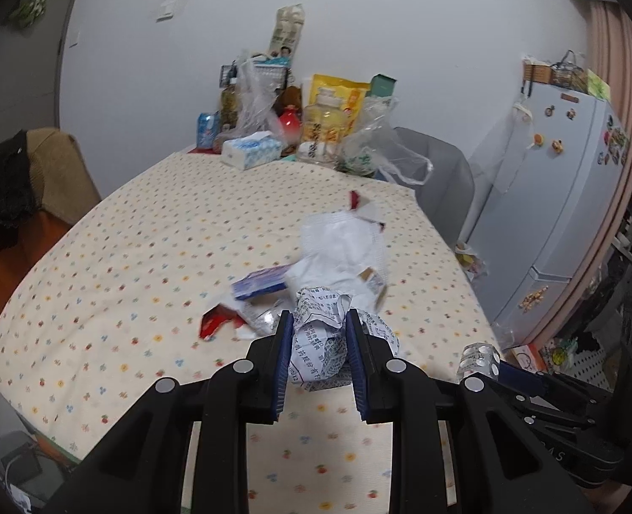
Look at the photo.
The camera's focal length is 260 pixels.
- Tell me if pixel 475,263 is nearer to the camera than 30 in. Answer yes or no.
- no
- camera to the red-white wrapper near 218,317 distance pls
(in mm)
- 235 mm
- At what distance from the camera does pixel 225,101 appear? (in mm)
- 735 mm
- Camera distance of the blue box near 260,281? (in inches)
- 9.5 in
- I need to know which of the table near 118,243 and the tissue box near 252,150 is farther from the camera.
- the tissue box
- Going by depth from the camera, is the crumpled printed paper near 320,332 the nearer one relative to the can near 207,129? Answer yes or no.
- yes
